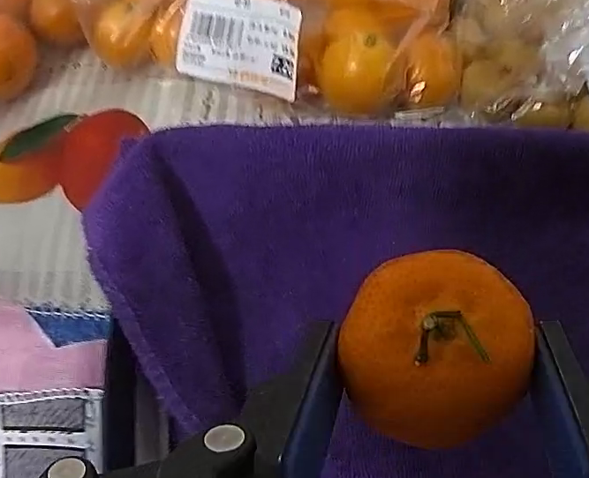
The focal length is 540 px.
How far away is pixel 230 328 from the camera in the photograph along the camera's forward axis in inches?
6.67

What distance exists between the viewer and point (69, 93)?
0.756 feet

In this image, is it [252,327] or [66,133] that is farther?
[66,133]

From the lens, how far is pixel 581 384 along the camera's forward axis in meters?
0.08

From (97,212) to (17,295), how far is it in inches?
2.27

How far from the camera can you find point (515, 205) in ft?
0.58

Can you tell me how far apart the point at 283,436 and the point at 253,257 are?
3.96 inches

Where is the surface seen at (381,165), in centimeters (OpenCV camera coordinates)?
(2.8, -2.4, 17.2)

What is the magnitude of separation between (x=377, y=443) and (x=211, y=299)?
2.61 inches

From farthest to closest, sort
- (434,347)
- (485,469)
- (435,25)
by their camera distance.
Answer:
(435,25) → (485,469) → (434,347)

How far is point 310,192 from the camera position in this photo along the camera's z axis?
6.84 inches

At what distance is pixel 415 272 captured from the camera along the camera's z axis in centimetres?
10.3

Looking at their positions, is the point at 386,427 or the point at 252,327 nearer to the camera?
the point at 386,427

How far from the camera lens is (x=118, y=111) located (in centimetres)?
22.4

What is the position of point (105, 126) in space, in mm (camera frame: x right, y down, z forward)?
(-83, -45, 220)

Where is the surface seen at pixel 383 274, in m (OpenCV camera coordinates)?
(0.017, 0.007, 0.106)

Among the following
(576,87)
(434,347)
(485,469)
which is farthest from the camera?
(576,87)

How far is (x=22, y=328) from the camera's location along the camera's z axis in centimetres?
18.0

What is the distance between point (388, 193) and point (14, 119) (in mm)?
173

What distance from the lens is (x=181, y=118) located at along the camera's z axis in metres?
0.22

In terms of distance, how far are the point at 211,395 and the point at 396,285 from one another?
0.08 metres

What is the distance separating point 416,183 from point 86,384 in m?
0.13

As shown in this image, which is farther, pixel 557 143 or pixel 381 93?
pixel 381 93
